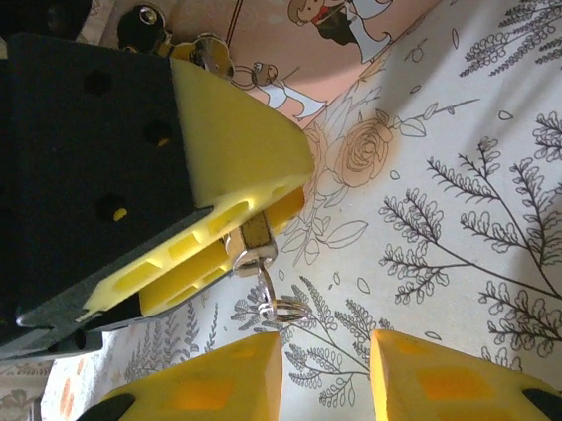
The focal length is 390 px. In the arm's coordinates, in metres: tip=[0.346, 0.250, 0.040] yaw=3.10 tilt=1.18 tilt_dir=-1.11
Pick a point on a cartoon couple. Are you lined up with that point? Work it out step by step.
Cartoon couple: at (339, 6)
Spot straight below the gripper: (395, 358)
Error right in the image ≈ 0.018 m (measured parallel to the ground, though from here the point appears left of the landing spot)
Error up in the image ≈ 0.107 m
Image right, in the arm's axes = (cos(yaw), sin(yaw)) = (cos(3.10), sin(3.10)) = (-0.999, 0.042)
Image up, in the arm's axes = (-sin(yaw), cos(yaw)) = (-0.042, -0.999)
Move = error right × image right + error up × image up = 0.018 × (-0.999, 0.042) + 0.107 × (-0.042, -0.999) = (-0.022, -0.106) m
New position = tip + move = (0.346, 0.250) + (-0.022, -0.106) = (0.324, 0.144) m
Length of the move = √((-0.022)² + (-0.106)²) = 0.108 m
Lined up (within 0.02 m)? 0.108 ≥ 0.02, so no
